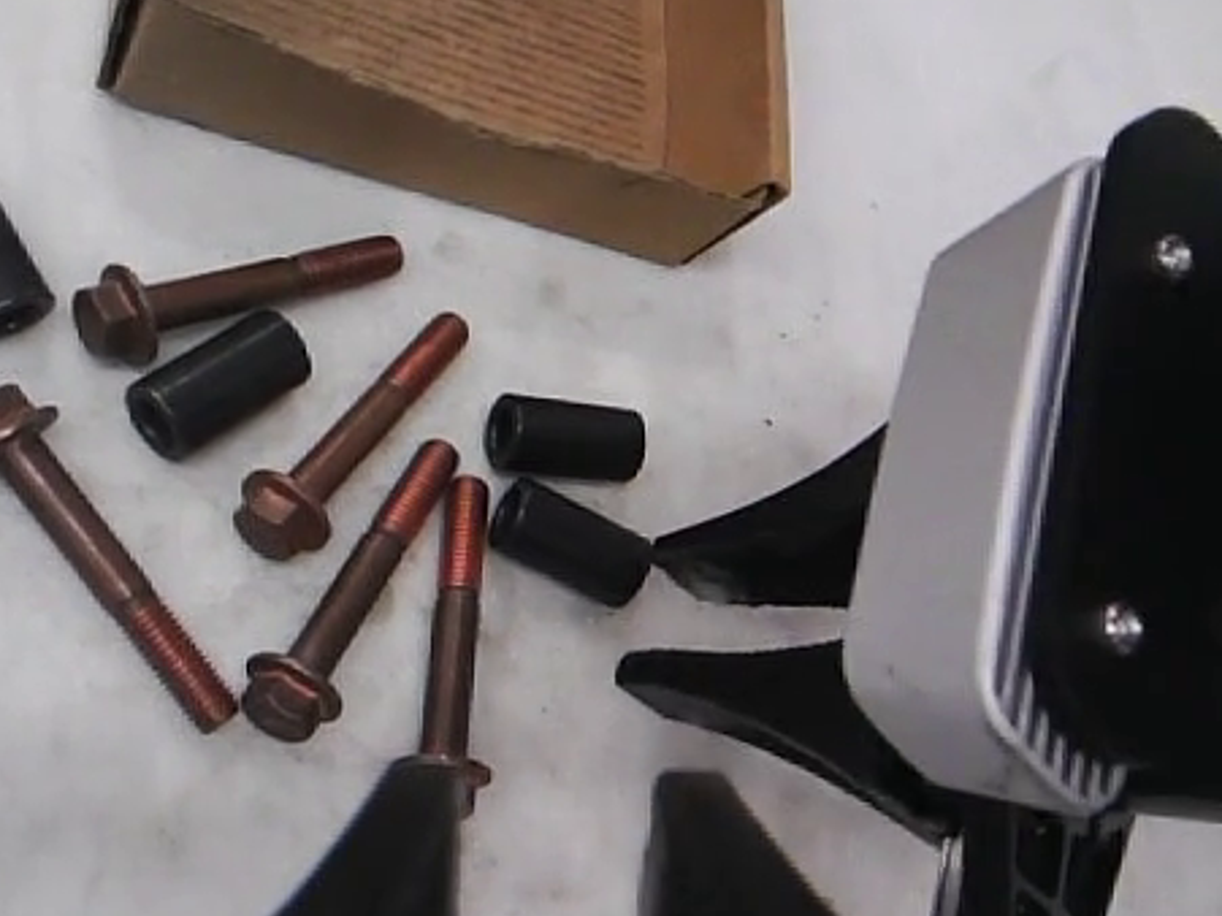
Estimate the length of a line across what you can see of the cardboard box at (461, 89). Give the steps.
Real size: about 15.8 cm
Endpoints: (101, 89), (787, 89)
Size in the image = 787 - 101 = 686 px
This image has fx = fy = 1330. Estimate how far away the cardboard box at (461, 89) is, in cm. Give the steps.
Depth = focal length * real size / size in the image = 1330 * 15.8 / 686 = 30.6 cm
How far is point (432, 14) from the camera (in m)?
0.331
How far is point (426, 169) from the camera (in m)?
0.303
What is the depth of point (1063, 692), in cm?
14.1
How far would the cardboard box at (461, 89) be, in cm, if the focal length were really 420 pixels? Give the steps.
Depth = focal length * real size / size in the image = 420 * 15.8 / 686 = 9.7 cm
